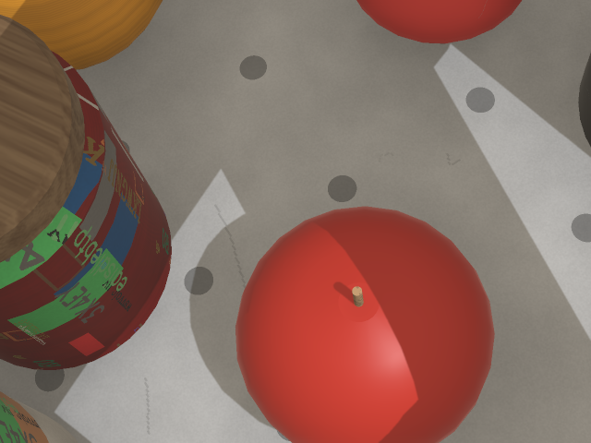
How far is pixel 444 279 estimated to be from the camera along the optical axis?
0.269m

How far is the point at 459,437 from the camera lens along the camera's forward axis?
31.5 centimetres

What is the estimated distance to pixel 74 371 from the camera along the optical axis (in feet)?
1.100

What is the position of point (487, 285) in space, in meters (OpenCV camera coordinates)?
(0.063, 0.021, 0.331)

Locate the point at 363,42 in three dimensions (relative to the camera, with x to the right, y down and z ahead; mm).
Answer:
(25, -65, 368)

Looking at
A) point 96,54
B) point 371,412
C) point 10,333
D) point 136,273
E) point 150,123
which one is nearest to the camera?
point 371,412

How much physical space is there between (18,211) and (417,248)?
0.105 m

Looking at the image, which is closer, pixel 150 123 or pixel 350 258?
pixel 350 258

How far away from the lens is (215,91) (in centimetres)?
36.7

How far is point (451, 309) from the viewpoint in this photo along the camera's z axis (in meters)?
0.266

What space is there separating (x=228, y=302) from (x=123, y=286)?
47mm

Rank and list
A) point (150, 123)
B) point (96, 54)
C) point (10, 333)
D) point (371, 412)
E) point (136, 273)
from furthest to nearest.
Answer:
point (150, 123) → point (96, 54) → point (136, 273) → point (10, 333) → point (371, 412)

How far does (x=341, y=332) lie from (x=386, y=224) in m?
0.035

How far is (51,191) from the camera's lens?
0.243 m

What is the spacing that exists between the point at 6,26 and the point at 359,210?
0.107m

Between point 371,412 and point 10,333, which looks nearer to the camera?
point 371,412

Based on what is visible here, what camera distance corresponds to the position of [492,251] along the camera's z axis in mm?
335

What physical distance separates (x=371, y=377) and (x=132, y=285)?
8.7 centimetres

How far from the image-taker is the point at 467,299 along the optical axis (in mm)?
272

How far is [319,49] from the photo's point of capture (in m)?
0.369

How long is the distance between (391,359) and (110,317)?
0.311 feet

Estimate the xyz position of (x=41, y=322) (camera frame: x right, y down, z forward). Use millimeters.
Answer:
(-72, 28, 283)
